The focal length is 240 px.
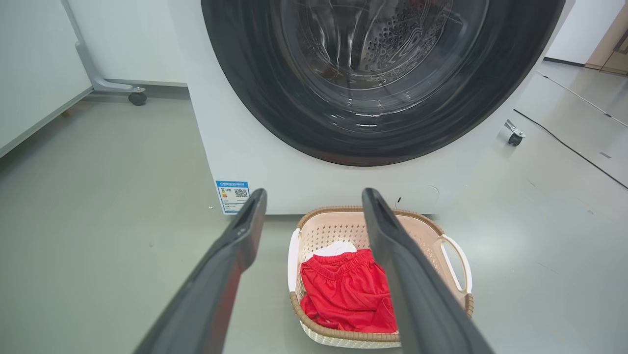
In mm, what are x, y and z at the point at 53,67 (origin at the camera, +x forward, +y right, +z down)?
(702, -836, -388)

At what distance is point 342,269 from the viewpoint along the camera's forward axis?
48.7 centimetres

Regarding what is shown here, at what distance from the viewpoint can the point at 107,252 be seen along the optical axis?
1.717 ft

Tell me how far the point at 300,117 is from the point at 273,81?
0.232 feet

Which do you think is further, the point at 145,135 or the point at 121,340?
the point at 145,135

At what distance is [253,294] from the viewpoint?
1.641 feet

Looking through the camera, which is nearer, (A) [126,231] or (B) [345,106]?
(B) [345,106]

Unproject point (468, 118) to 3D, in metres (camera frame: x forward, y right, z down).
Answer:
(0.423, 0.277, -0.126)

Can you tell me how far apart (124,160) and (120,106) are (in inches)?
16.70

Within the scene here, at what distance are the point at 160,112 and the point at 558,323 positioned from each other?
1470 mm

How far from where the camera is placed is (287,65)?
1.222 feet

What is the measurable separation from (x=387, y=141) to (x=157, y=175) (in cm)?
67.7

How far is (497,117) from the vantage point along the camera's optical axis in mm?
464

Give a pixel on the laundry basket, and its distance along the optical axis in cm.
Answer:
(339,226), 51.7 cm

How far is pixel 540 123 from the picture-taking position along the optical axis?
1.350 m

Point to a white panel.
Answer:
(29,73)

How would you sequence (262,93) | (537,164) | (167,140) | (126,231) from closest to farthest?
(262,93) < (126,231) < (167,140) < (537,164)

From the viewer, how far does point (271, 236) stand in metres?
0.609

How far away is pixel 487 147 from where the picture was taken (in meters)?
0.514
